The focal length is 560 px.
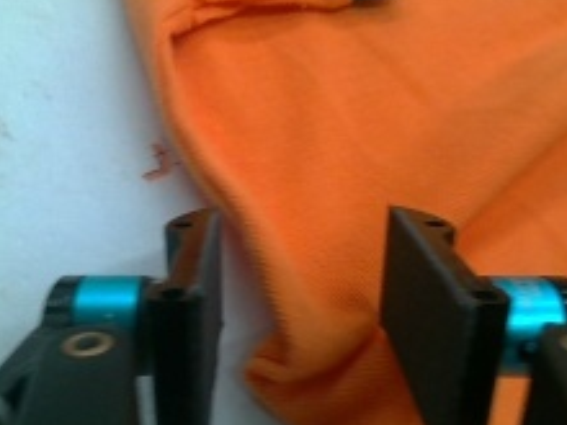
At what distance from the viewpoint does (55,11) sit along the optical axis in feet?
0.500

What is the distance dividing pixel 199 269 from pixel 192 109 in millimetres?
63

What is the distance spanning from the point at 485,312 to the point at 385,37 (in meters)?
0.119

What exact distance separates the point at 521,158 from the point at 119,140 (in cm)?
10.3

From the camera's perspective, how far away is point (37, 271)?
4.36 inches

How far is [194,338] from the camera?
7.3 cm

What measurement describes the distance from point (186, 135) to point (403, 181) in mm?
54

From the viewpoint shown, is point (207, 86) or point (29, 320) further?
point (207, 86)

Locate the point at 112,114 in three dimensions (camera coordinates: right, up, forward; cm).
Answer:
(-4.2, 2.4, 13.8)

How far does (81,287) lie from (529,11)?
176 millimetres

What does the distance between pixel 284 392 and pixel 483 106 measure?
108 mm

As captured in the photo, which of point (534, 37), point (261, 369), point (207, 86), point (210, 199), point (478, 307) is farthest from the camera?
point (534, 37)

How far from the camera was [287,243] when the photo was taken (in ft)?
0.380

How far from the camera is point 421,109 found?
162 millimetres

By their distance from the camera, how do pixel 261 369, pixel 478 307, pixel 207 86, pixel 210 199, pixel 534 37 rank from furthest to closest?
pixel 534 37, pixel 207 86, pixel 210 199, pixel 261 369, pixel 478 307

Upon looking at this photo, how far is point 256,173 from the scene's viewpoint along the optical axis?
12.7 centimetres

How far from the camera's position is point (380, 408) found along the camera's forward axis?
0.098 metres

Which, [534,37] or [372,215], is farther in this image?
[534,37]

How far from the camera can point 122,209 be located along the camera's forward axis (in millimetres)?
124

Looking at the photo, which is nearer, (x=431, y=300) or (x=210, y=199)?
(x=431, y=300)

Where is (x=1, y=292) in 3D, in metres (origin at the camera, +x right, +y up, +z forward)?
(-0.056, -0.016, 0.106)

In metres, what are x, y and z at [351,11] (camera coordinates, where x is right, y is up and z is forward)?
(0.021, 0.061, 0.176)

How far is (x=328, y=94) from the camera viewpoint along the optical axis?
6.04 inches
